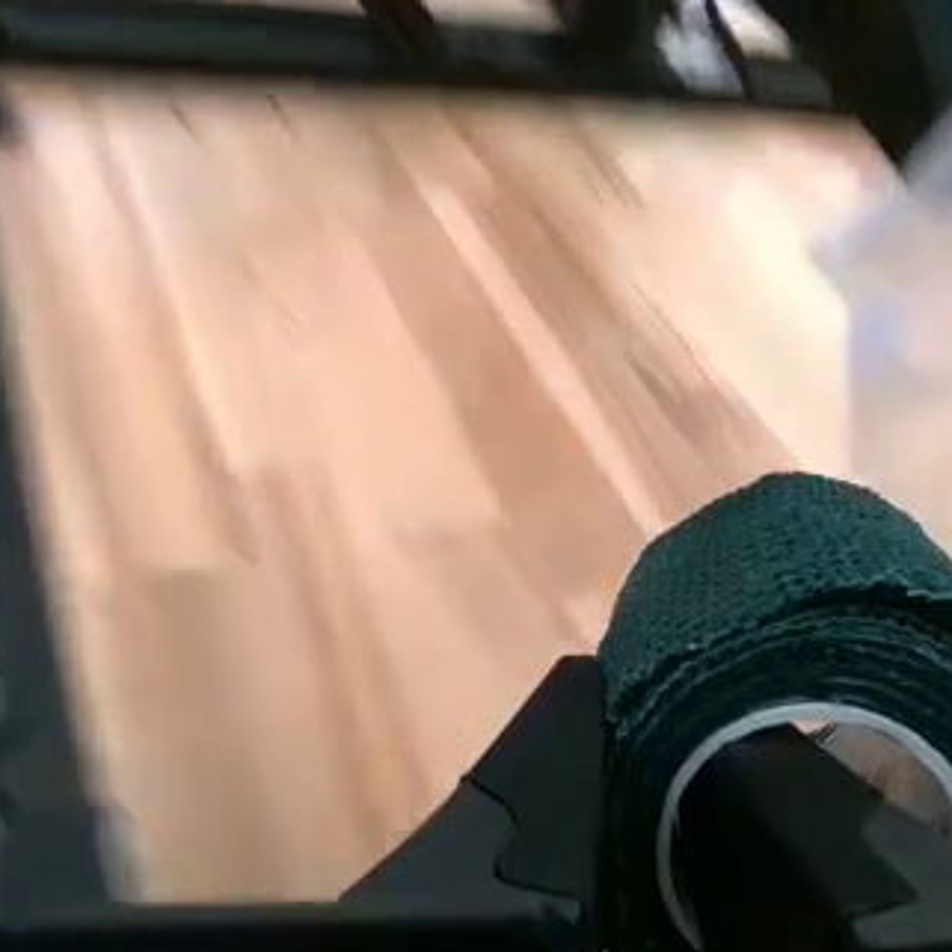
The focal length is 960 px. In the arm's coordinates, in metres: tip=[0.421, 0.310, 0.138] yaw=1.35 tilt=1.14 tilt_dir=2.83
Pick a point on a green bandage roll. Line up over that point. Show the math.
Green bandage roll: pixel (834, 671)
Where the gripper would land: (649, 704)
Gap right in the image ~ 0.010 m
Gap up in the image ~ -0.010 m, ignoring height (the point only appears above the landing spot because of the viewpoint)
Image right, in the arm's axes = (cos(yaw), sin(yaw)) = (cos(1.35), sin(1.35)) = (0.219, 0.976)
Image up, in the arm's axes = (-sin(yaw), cos(yaw)) = (-0.976, 0.219)
Move = gap right * image right + gap up * image up = 0.010 * (0.219, 0.976) + (-0.010) * (-0.976, 0.219) = (0.012, 0.008) m
Target = tip + move = (0.421, 0.310) + (0.012, 0.008) = (0.433, 0.318) m
Length of the move = sqrt(0.012**2 + 0.008**2) = 0.014 m
Already lined up (within 0.02 m)? 0.014 < 0.02, so yes
